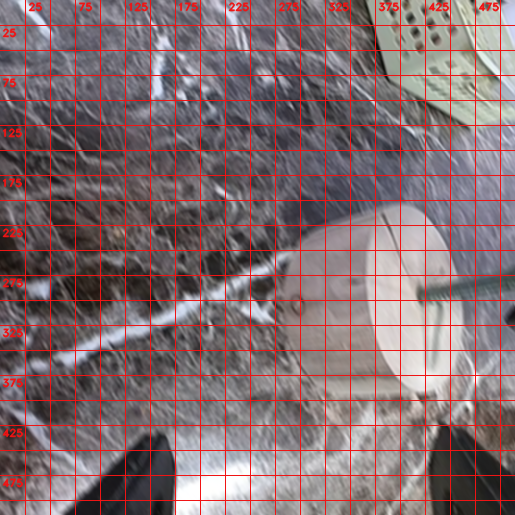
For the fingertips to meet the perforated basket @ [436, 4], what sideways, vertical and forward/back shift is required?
To get to the perforated basket @ [436, 4]: 4.3 inches right, 4.3 inches up and 11.8 inches forward.
